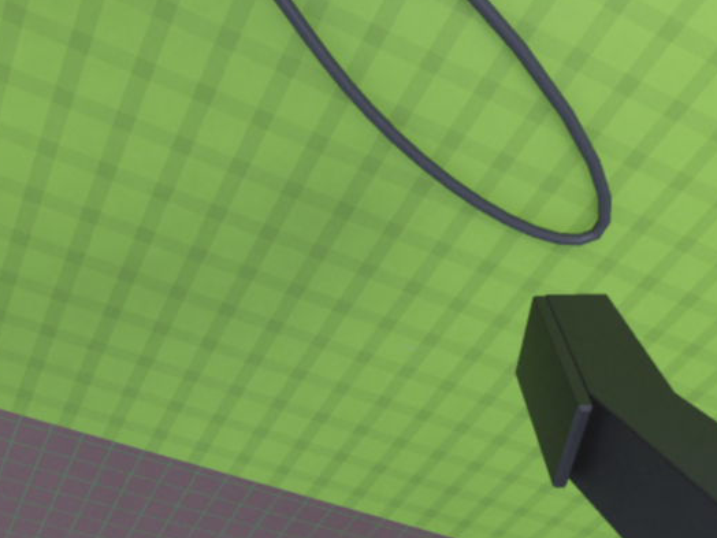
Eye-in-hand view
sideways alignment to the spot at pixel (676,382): right: 16.4 cm
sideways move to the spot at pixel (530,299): right: 9.5 cm
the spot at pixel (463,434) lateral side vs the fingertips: right
